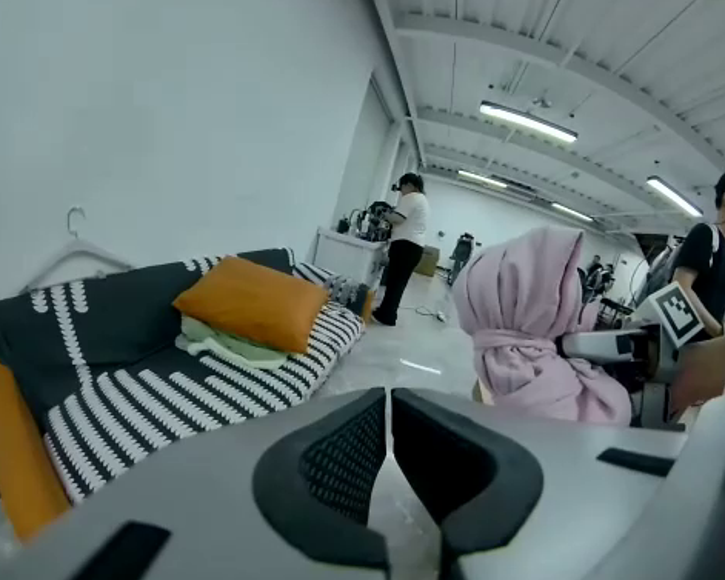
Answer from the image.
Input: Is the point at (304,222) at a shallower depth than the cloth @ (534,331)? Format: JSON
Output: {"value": false}
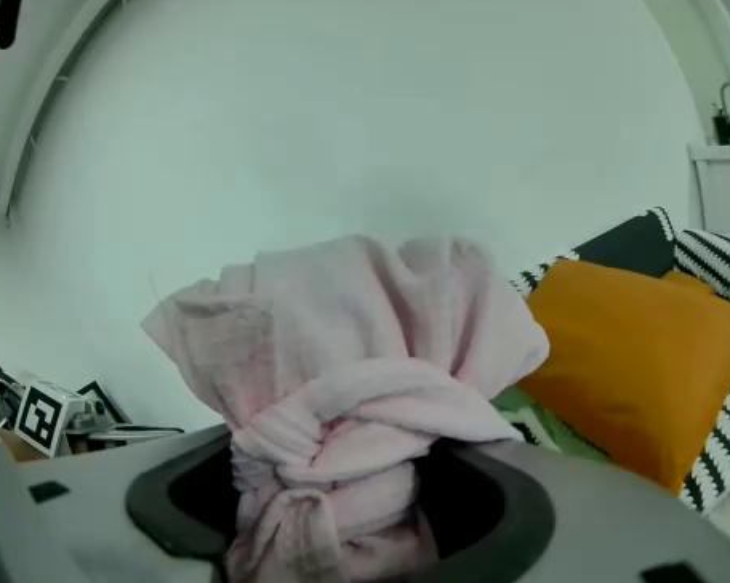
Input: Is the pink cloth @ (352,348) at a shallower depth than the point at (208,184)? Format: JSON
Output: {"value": true}
